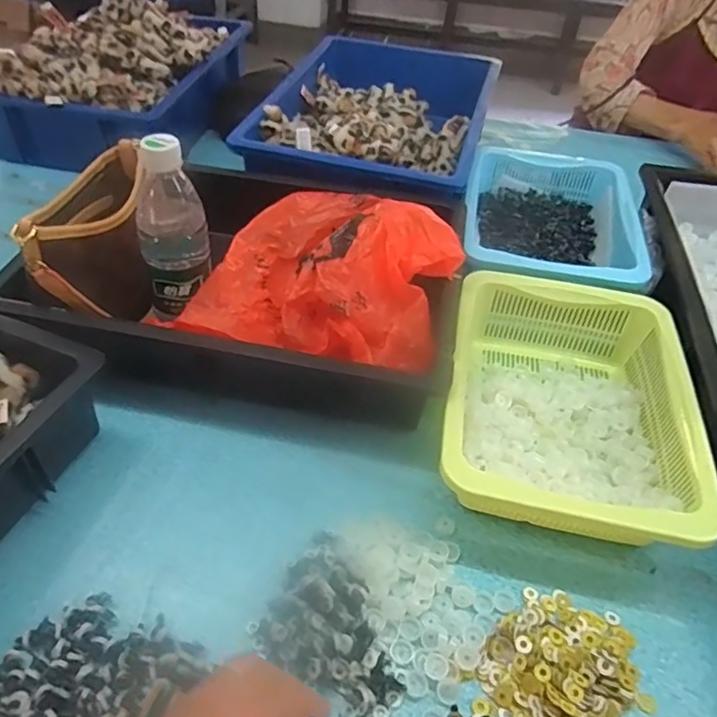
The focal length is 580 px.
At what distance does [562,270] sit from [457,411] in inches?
10.52

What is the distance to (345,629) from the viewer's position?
423 millimetres

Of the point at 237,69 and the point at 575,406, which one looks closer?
the point at 575,406

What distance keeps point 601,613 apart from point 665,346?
25.8cm

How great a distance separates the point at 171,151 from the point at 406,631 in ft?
1.380

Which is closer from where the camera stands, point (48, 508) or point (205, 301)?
point (48, 508)

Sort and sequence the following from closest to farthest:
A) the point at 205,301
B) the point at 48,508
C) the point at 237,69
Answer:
1. the point at 48,508
2. the point at 205,301
3. the point at 237,69

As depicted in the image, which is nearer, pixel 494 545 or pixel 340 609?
pixel 340 609

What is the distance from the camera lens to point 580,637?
1.444ft

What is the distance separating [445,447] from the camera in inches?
18.40

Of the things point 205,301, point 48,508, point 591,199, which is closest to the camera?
point 48,508

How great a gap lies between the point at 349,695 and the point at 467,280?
0.406 m

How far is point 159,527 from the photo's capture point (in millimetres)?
481

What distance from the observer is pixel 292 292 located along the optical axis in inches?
23.33

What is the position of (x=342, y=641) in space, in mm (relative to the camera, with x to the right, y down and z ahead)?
(-12, 198, 413)

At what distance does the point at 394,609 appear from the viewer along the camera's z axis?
1.439ft

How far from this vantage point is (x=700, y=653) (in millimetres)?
448

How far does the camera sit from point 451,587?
17.97 inches

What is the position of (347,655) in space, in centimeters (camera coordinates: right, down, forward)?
(-0.8, 20.5, 40.8)

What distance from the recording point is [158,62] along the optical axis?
36.26 inches

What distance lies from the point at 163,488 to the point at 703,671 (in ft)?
1.440

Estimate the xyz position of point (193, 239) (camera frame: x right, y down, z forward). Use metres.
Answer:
(-0.153, -0.110, 0.530)

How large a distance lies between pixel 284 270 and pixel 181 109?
0.457 metres
